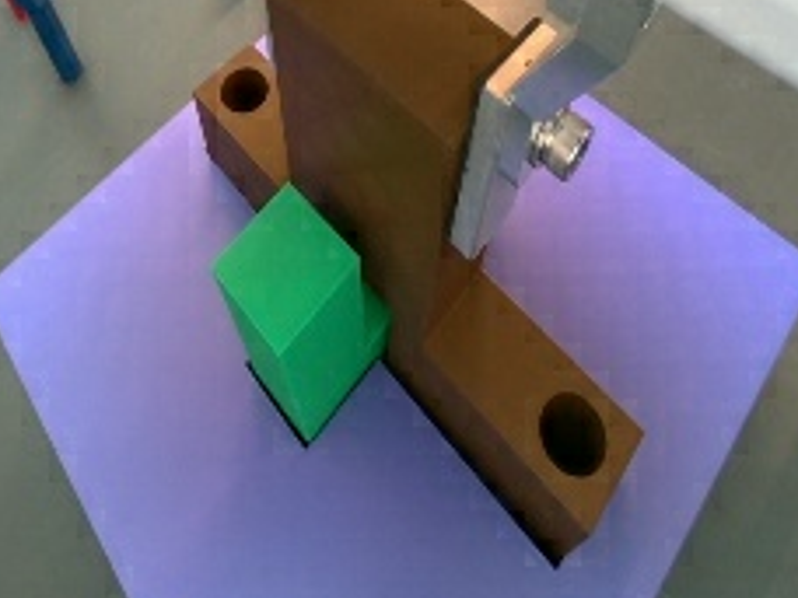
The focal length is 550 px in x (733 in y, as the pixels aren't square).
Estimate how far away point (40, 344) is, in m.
0.208
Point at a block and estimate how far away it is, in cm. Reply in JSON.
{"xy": [309, 326], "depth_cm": 14.7}
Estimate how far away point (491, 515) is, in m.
0.171
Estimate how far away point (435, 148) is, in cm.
12.4
